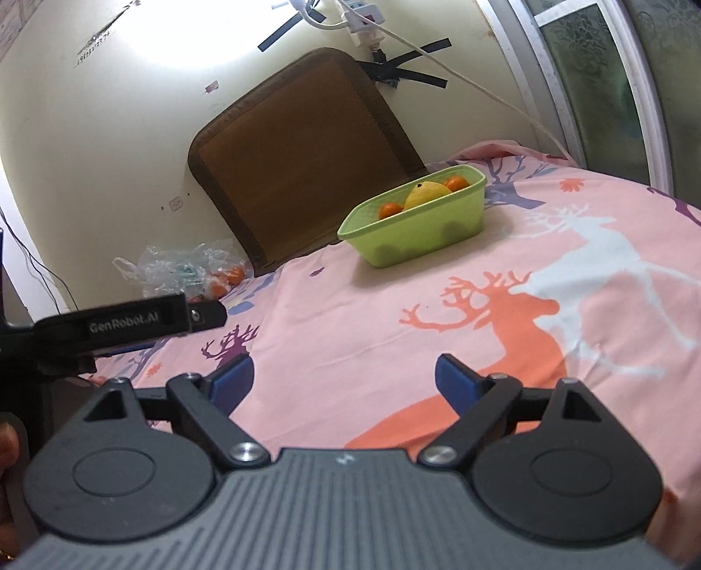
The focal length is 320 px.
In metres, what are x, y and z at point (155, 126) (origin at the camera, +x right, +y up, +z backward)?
(-0.395, 0.323, -0.552)

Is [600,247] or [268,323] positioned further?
[268,323]

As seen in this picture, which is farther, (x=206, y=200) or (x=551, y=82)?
(x=206, y=200)

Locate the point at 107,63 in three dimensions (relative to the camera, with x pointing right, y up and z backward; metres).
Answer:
(-0.548, 0.503, -0.480)

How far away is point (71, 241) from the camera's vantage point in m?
0.66

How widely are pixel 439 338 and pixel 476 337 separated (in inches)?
1.03

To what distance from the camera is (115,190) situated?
0.61 metres

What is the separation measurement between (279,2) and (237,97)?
21.8 centimetres

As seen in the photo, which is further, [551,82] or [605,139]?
[551,82]

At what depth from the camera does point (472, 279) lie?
24.7 cm

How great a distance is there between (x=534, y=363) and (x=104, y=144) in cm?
85.6

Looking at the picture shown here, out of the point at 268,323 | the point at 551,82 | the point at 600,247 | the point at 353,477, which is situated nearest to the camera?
the point at 353,477

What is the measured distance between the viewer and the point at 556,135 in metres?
0.49

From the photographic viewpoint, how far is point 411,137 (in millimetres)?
556

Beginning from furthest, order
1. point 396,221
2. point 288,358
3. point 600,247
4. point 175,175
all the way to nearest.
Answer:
point 175,175 > point 396,221 > point 288,358 > point 600,247

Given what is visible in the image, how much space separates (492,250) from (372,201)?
23.4 centimetres

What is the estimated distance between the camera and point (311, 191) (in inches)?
23.13

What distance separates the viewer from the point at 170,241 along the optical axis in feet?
2.15

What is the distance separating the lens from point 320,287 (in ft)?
1.26

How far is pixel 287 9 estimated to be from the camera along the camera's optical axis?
1.501 ft

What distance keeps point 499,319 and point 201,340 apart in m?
0.38

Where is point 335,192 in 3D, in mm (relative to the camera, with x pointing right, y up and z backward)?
(-12, 160, -584)

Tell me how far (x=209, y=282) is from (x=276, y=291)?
233 millimetres
